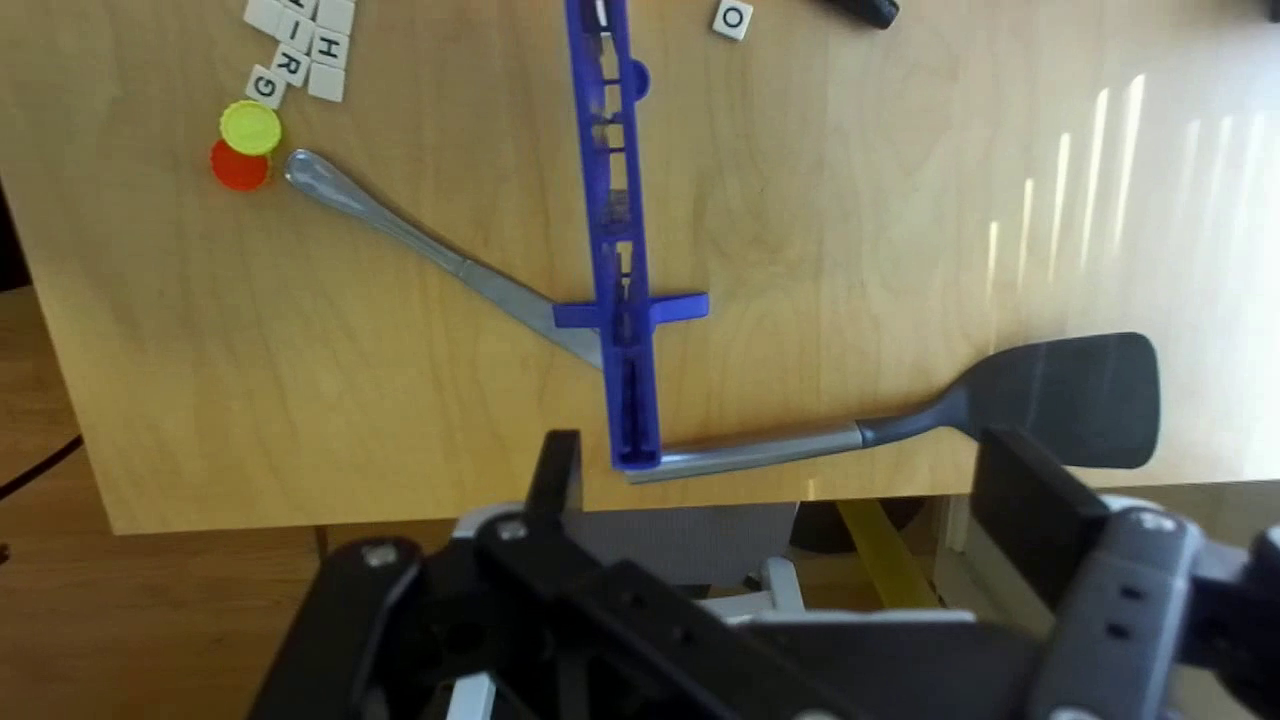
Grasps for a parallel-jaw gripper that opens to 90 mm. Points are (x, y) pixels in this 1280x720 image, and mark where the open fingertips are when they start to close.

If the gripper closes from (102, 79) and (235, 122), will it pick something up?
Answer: No

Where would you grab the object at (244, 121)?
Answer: [[234, 200], [258, 82]]

